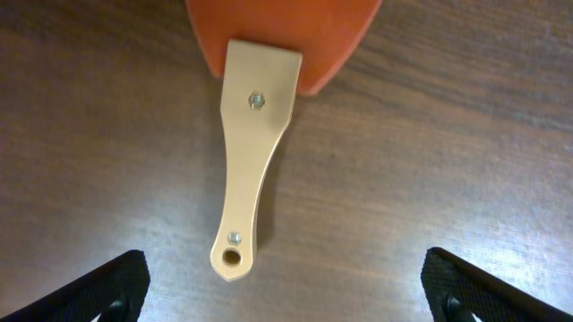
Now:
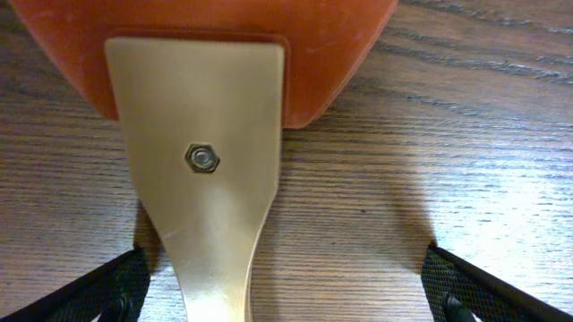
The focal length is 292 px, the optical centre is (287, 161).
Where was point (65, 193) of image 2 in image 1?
[171, 118]
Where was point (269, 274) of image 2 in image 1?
[272, 190]
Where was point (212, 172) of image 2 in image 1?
[259, 108]
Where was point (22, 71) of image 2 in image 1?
[174, 50]
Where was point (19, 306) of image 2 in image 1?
[116, 189]
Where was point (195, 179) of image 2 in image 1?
[251, 110]
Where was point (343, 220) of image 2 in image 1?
[320, 159]
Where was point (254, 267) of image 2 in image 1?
[264, 184]
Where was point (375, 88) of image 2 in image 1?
[345, 85]
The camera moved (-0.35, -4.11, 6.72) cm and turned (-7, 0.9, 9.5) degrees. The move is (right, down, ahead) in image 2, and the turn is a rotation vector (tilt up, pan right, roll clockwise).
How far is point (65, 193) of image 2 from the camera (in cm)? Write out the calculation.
Same point in image 1: (171, 118)
Lens distortion: small
Without the rotation = (171, 118) rotated by (7, -0.9, -9.5) degrees = (154, 101)
Disparity in y = 101 - 193 = -92 px
Pixels from centre = 101 - 161 = -60 px
Depth = (focal length × move down - pixels from centre × move ahead) / disparity = (292 × (-4.11) - (-60) × 6.72) / (-92) = (-1200.12 - (-403.2)) / (-92) = -796.92 / (-92) = 8.7 cm
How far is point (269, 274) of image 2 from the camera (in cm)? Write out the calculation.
Same point in image 1: (272, 190)
Lens distortion: small
Without the rotation = (272, 190) rotated by (7, -0.9, -9.5) degrees = (270, 157)
Disparity in y = 157 - 274 = -117 px
Pixels from centre = 157 - 161 = -4 px
Depth = (focal length × move down - pixels from centre × move ahead) / disparity = (292 × (-4.11) - (-4) × 6.72) / (-117) = (-1200.12 - (-26.88)) / (-117) = -1173.24 / (-117) = 10.0 cm
